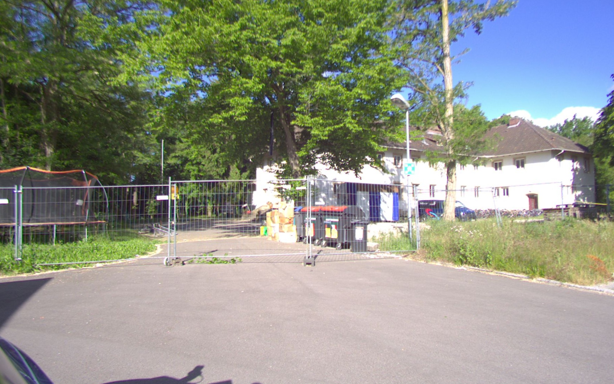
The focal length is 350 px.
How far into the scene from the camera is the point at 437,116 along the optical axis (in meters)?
19.9

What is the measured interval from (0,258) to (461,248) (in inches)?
431

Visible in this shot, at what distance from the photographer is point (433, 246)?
990 centimetres

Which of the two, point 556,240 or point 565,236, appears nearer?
point 556,240

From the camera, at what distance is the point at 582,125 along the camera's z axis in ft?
264

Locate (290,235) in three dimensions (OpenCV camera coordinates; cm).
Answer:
(-66, 169, 1399)

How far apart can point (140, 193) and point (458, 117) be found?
242ft

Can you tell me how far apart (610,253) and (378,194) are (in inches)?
591

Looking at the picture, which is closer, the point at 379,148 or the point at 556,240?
the point at 556,240

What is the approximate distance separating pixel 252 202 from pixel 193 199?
1370 centimetres

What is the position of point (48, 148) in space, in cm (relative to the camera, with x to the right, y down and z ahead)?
(-1446, -234, 1931)

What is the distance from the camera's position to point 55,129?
18.6 m

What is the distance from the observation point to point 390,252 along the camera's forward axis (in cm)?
1069

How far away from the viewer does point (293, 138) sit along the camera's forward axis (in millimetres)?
16686

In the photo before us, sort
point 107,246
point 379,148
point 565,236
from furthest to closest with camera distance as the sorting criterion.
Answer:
point 379,148
point 107,246
point 565,236

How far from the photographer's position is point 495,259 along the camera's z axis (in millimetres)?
7954

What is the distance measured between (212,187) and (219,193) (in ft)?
3.63

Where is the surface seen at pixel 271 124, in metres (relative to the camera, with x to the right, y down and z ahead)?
(-1.77, -3.28, 17.33)

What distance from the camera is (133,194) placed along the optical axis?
6783 cm

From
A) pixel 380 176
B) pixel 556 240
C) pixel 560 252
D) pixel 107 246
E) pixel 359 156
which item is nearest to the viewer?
pixel 560 252

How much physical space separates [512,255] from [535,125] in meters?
46.9

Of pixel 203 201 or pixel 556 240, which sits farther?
pixel 203 201

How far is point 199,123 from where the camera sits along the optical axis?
16035mm
